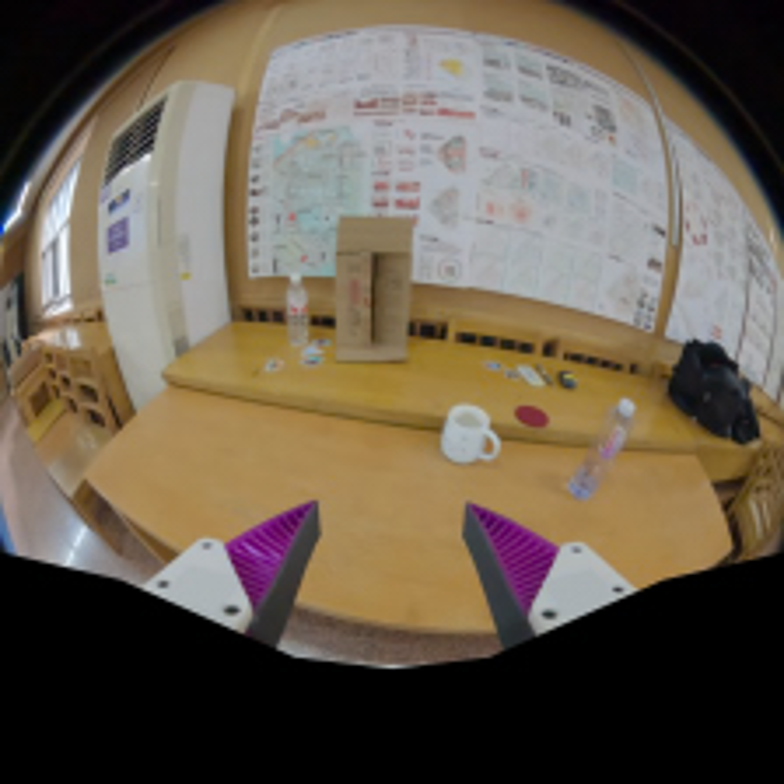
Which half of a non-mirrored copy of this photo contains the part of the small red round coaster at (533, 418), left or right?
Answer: right
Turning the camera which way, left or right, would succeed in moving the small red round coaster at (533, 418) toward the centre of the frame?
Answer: right
